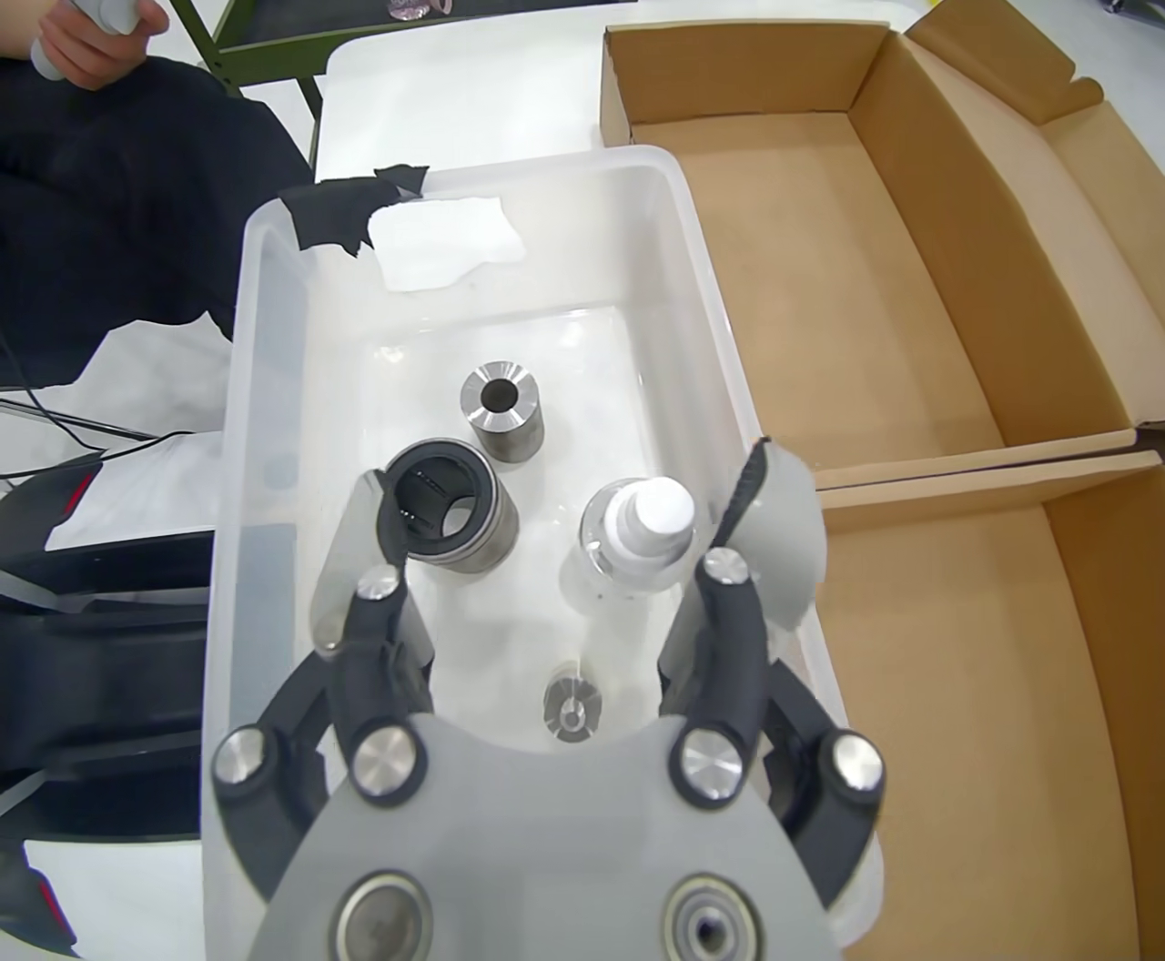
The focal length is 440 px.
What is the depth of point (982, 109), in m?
0.266
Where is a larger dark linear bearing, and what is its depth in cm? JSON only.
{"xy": [483, 531], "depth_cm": 16.9}
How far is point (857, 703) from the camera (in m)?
0.204
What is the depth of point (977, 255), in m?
0.244
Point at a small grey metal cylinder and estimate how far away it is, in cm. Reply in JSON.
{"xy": [499, 395], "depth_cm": 21.3}
